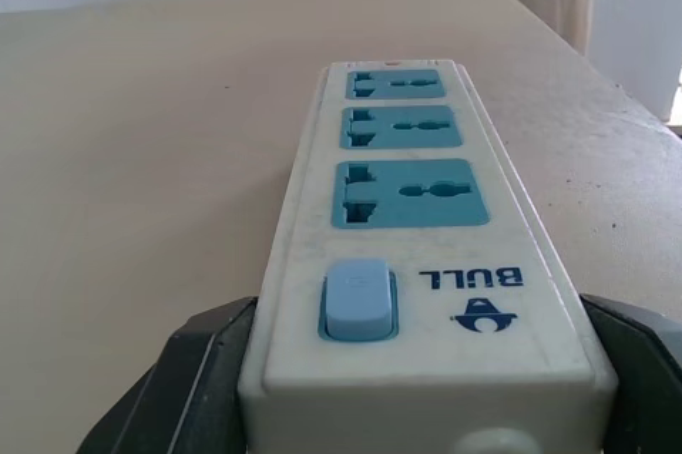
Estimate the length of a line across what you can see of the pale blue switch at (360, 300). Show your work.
Actual span ≈ 1.1 cm
Endpoints: (325, 300), (392, 300)
Span in the image = 392 - 325 = 67 px
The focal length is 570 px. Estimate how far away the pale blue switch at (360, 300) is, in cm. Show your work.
Distance = focal length × actual span / span in the image = 570 × 1.1 / 67 = 9.4 cm
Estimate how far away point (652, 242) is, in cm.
17.3
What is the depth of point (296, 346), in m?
0.09
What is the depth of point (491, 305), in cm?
9.3
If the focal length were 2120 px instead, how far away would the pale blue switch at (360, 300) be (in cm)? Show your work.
Distance = focal length × actual span / span in the image = 2120 × 1.1 / 67 = 34.8 cm
